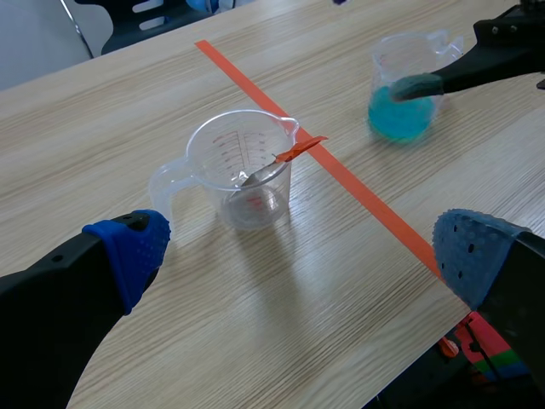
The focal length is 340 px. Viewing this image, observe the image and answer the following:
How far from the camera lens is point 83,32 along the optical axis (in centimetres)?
106.5

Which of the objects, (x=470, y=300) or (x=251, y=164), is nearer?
(x=470, y=300)

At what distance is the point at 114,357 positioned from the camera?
0.273 metres

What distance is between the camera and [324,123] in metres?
0.421

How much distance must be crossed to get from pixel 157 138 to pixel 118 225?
1.179ft

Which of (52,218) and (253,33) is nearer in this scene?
(52,218)

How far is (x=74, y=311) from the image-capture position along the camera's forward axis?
0.075 m

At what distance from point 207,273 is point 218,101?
25.3 centimetres

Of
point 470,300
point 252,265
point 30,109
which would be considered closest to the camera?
point 470,300

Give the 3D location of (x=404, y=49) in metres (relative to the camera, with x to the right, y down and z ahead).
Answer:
(0.158, -0.198, 0.408)

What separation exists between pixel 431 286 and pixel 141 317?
0.256 m

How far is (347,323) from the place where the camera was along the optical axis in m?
0.280

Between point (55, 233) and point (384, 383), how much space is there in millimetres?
343

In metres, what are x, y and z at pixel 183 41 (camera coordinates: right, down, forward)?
(-0.153, -0.281, 0.551)

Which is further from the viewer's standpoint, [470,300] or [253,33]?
[253,33]

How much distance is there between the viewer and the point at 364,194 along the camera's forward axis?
35.5cm

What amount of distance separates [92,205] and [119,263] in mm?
319

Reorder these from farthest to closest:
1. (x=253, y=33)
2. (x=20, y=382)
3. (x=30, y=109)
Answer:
(x=253, y=33)
(x=30, y=109)
(x=20, y=382)

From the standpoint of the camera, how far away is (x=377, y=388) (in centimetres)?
25.1

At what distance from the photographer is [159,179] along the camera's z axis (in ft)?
0.923

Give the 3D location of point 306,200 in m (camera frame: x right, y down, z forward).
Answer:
(0.033, -0.011, 0.354)

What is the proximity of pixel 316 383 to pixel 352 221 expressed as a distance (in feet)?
0.503

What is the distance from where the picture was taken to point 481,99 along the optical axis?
432 mm
